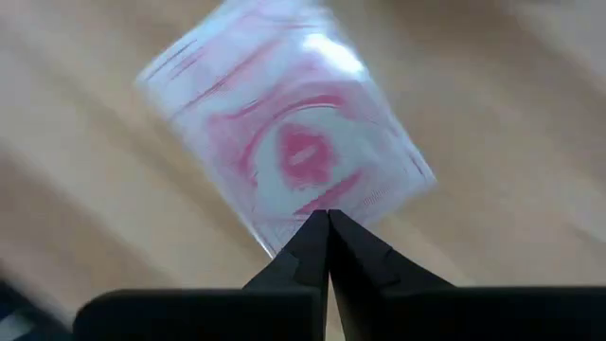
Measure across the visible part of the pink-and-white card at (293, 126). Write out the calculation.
Actual size ≈ 10.5 cm
Edges: (209, 17), (368, 223)
Size in the image = sqrt((368 - 209)^2 + (223 - 17)^2) = 260 px
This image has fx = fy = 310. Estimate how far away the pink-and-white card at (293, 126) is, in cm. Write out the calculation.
Depth = focal length * actual size / size in the image = 310 * 10.5 / 260 = 12.5 cm
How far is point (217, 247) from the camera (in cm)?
13.7
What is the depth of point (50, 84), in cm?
13.1
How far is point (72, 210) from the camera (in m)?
0.14
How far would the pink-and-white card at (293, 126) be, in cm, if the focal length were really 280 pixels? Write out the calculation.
Depth = focal length * actual size / size in the image = 280 * 10.5 / 260 = 11.3 cm
